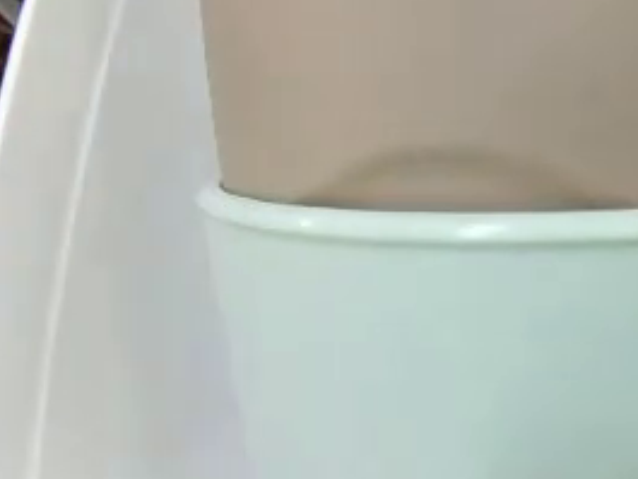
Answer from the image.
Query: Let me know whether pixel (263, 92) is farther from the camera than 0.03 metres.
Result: Yes.
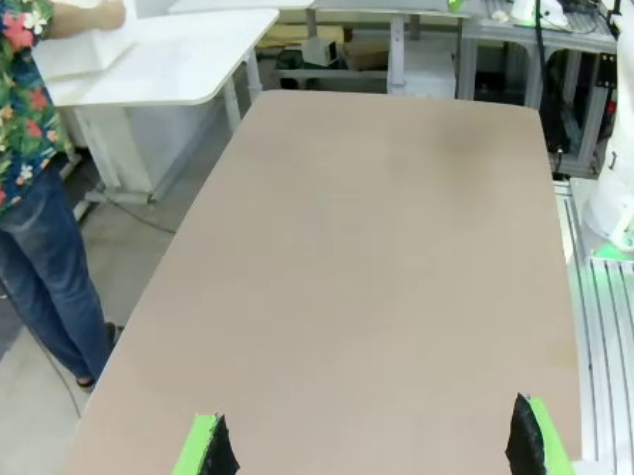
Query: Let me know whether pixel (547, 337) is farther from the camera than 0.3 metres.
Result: Yes.
